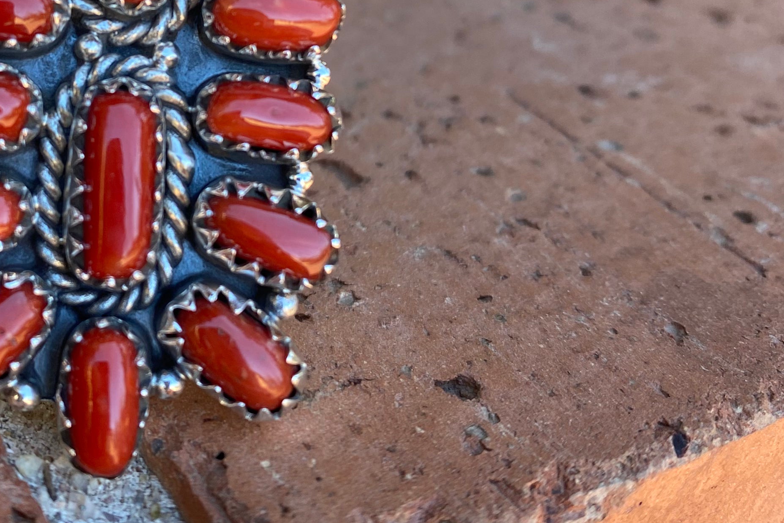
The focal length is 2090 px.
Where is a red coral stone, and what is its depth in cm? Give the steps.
Pixel: (119, 183)
Edges: (115, 279), (122, 90)
Apparent size = √((122 - 115)² + (279 - 90)²) = 189 px
True size ≈ 1.1 cm
Depth = focal length × true size / apparent size = 2090 × 1.1 / 189 = 12.2 cm
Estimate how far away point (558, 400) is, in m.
0.126
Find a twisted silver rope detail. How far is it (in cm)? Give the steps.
Pixel: (172, 182)
Edges: (97, 311), (131, 56)
Apparent size = √((131 - 97)² + (311 - 56)²) = 257 px
True size ≈ 1.6 cm
Depth = focal length × true size / apparent size = 2090 × 1.6 / 257 = 13.0 cm
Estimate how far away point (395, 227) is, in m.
0.139
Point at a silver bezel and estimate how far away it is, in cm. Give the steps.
Pixel: (78, 183)
Edges: (102, 289), (120, 74)
Apparent size = √((120 - 102)² + (289 - 74)²) = 216 px
True size ≈ 1.3 cm
Depth = focal length × true size / apparent size = 2090 × 1.3 / 216 = 12.6 cm
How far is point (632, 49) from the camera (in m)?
0.161
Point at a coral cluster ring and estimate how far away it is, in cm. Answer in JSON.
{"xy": [126, 74], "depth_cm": 12.8}
